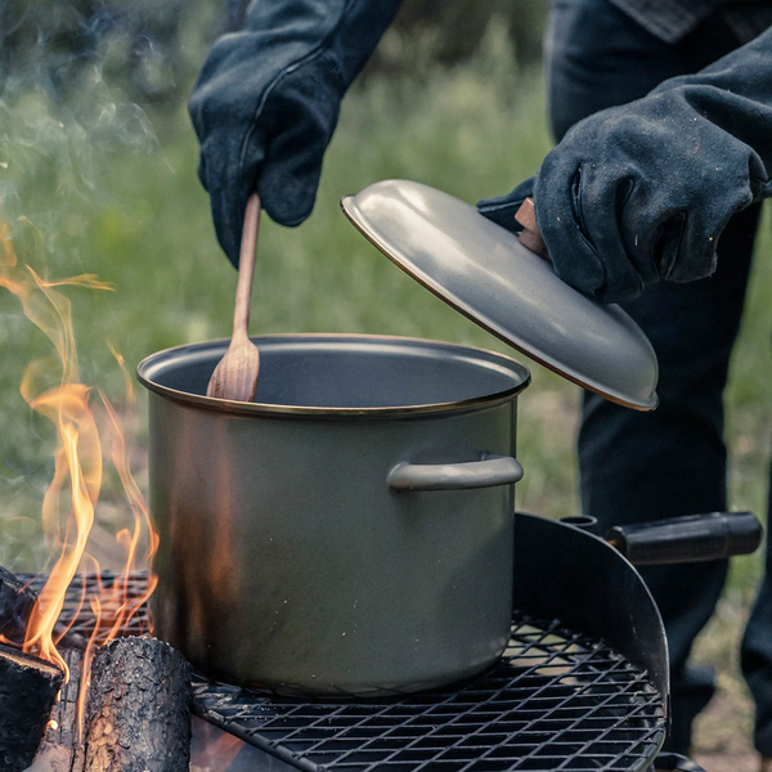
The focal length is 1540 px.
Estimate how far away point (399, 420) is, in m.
0.997
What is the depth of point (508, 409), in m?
1.068
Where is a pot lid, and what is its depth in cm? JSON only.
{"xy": [506, 288], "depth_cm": 101.1}
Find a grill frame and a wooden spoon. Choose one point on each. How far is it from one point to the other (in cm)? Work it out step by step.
Grill frame: pixel (488, 695), depth: about 108.8 cm
Wooden spoon: pixel (239, 348), depth: about 112.1 cm
Difference in the image plane: about 30.5 cm
Depth difference = 112.1 - 108.8 = 3.3 cm
Distance = sqrt(difference in the image plane^2 + depth difference^2) = sqrt(30.5^2 + 3.3^2) = 30.7 cm
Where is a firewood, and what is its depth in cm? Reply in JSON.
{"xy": [138, 708], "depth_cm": 100.4}
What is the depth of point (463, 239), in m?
1.030
